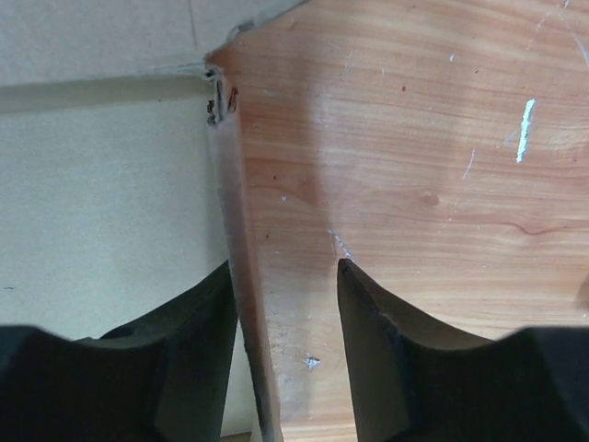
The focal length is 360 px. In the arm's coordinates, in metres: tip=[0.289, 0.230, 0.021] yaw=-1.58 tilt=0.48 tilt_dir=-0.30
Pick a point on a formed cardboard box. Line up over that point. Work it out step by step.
Formed cardboard box: pixel (111, 179)
Spot straight below the gripper: (274, 258)
Gap right in the image ≈ -0.059 m
Gap up in the image ≈ 0.038 m
Image right, in the arm's axes = (cos(yaw), sin(yaw)) = (cos(-1.58), sin(-1.58)) = (-0.009, -1.000)
Image up, in the arm's axes = (-sin(yaw), cos(yaw)) = (1.000, -0.009)
Move = gap right × image right + gap up × image up = -0.059 × (-0.009, -1.000) + 0.038 × (1.000, -0.009) = (0.039, 0.059) m
Target = tip + move = (0.289, 0.230) + (0.039, 0.059) = (0.328, 0.289) m
Length of the move = √(0.039² + 0.059²) = 0.071 m
Lined up to begin with (within 0.02 m)? 0.071 ≥ 0.02, so no
